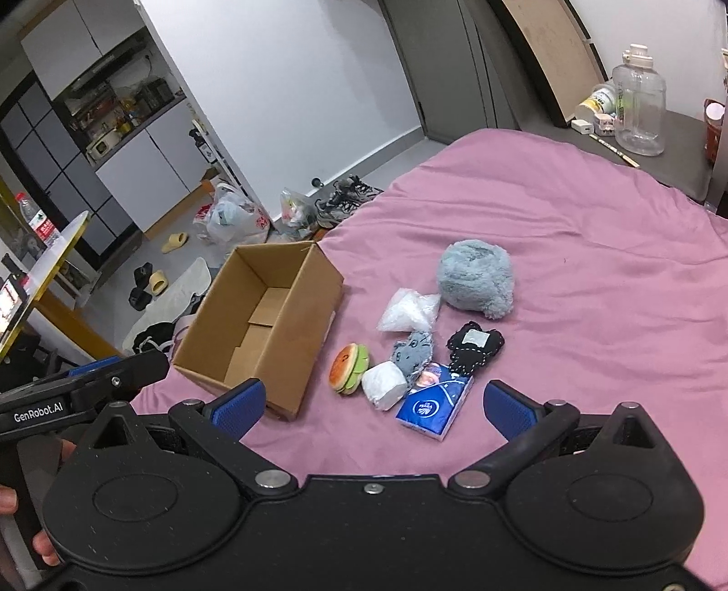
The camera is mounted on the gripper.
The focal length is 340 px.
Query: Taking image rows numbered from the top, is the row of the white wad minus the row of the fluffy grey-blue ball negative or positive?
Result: positive
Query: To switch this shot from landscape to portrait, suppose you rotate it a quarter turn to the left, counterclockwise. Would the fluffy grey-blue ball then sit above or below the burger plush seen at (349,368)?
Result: above
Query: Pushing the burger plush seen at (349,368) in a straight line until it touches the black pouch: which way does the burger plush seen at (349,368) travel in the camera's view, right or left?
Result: right
